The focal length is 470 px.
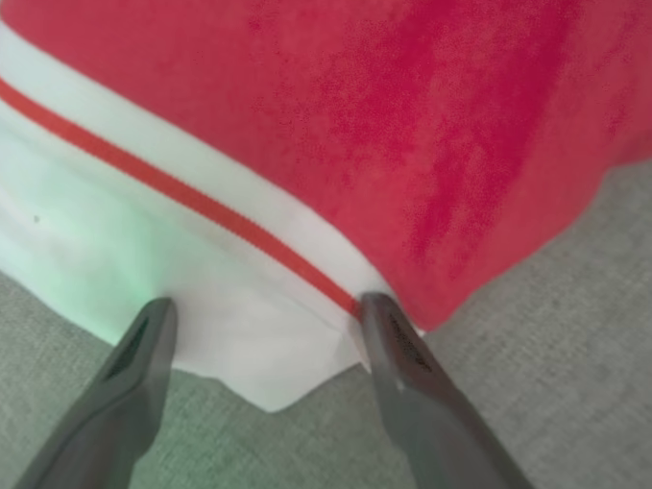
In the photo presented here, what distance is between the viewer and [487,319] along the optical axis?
0.091 m

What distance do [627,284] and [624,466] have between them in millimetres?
32

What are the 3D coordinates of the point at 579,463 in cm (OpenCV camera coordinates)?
(4.5, 3.9, 8.8)

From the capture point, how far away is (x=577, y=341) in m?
0.087

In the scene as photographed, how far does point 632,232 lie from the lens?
0.084 meters

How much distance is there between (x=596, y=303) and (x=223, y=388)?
0.075 meters

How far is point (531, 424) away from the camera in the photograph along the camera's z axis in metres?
0.089

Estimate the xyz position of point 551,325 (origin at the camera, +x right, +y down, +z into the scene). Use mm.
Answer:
(40, 14, 88)

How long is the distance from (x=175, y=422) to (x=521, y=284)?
3.13 inches

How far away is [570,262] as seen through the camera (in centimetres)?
8.7

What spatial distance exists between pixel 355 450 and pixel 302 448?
0.037 feet

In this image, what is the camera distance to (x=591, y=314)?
0.283 ft

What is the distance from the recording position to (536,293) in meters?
0.088

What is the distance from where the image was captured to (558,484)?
8.9cm
